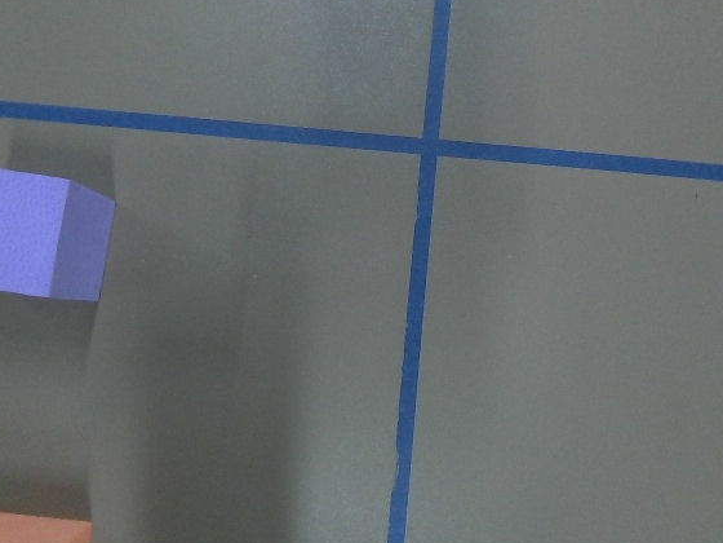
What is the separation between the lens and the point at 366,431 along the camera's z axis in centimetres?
35.7

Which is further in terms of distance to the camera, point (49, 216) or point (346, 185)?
point (346, 185)

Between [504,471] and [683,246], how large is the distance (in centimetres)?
17.6

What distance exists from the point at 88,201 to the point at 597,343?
30.7 centimetres

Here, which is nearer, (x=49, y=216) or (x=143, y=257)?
(x=49, y=216)

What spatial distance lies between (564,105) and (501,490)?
23.9 centimetres

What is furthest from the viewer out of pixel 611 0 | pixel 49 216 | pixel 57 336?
pixel 611 0

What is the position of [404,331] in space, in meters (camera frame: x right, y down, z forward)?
(0.026, 0.036, 0.362)

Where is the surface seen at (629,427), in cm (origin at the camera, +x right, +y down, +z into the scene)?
(16.1, 9.4, 36.2)

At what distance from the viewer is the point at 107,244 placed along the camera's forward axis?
359mm

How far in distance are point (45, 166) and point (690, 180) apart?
39.8cm

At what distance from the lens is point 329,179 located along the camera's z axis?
1.201ft

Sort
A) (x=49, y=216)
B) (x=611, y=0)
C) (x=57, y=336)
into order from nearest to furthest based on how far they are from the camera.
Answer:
(x=49, y=216), (x=57, y=336), (x=611, y=0)

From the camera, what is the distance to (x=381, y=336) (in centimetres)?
36.1

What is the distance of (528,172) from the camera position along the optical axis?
0.37 metres

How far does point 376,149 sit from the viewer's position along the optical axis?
1.208 ft

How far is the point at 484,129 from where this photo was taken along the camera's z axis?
1.216ft

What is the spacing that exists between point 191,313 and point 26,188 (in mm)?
113

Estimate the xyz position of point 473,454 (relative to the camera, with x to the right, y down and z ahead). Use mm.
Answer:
(67, 109, 358)

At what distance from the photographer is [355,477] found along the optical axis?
13.99 inches

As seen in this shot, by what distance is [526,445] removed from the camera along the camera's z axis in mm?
359

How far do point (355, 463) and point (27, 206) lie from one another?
9.00 inches
